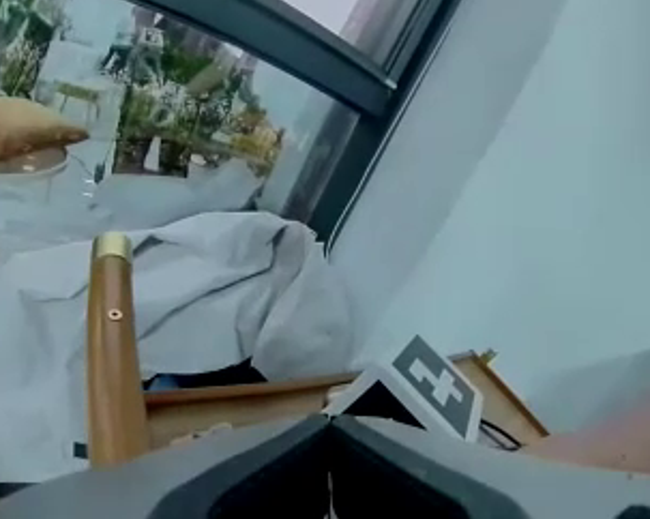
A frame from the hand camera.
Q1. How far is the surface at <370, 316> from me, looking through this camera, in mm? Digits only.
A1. 703

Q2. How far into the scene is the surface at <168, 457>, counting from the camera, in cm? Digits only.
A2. 7.2

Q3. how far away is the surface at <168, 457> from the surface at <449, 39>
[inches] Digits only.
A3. 32.4

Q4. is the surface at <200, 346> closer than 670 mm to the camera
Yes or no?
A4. Yes

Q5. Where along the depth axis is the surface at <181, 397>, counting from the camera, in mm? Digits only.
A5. 263

